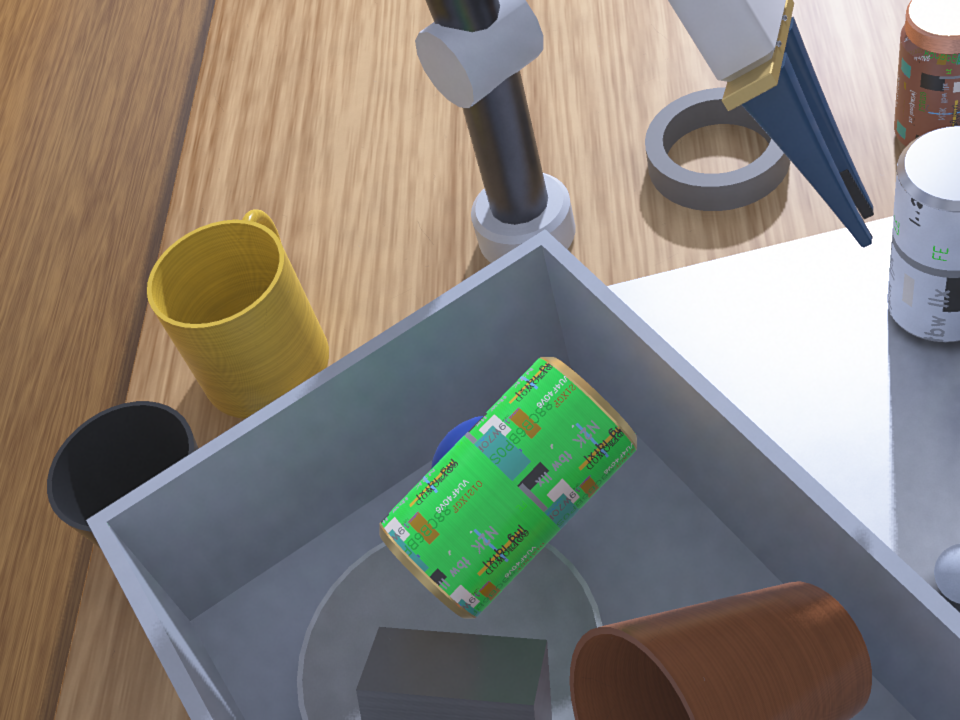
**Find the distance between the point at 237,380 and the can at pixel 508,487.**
0.285 meters

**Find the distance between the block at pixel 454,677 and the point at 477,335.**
0.218 meters

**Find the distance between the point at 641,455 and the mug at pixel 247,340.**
0.254 meters

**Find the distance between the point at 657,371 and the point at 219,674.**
0.305 meters

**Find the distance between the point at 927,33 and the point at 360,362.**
0.415 meters

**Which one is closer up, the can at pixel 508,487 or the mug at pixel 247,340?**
The can

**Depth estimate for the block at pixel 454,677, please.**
0.597 meters

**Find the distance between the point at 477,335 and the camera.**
0.740 meters

